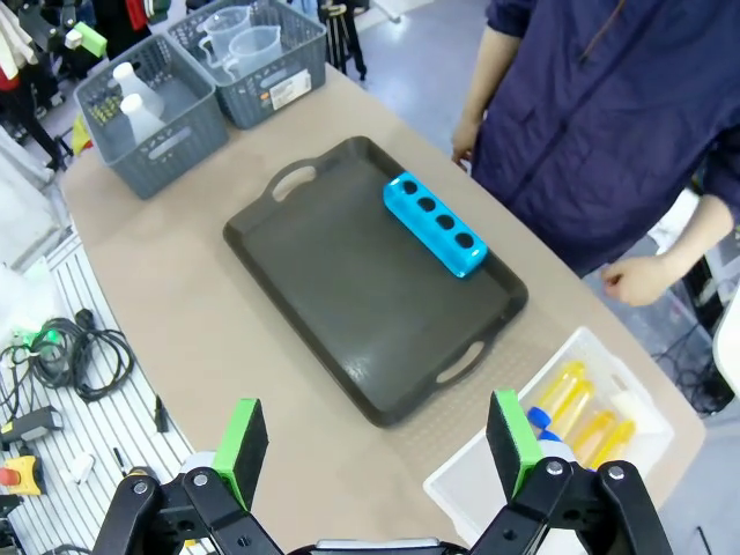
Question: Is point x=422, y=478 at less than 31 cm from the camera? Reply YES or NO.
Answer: NO.

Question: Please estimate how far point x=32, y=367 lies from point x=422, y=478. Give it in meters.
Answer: 0.770 m.

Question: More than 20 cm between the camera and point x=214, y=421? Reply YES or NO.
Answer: YES.

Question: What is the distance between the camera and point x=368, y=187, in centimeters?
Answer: 66.1 cm.

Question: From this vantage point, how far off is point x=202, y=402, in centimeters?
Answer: 54.5 cm.

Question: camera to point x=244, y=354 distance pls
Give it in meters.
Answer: 0.570 m.

